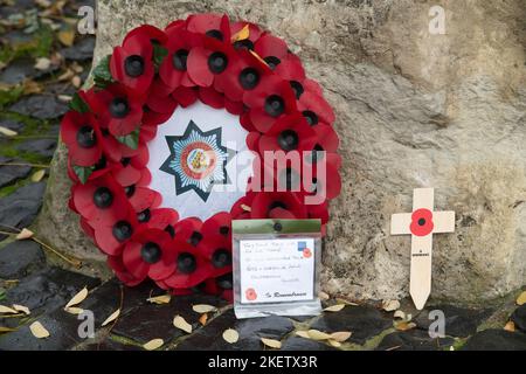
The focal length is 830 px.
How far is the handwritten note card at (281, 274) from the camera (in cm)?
270.7
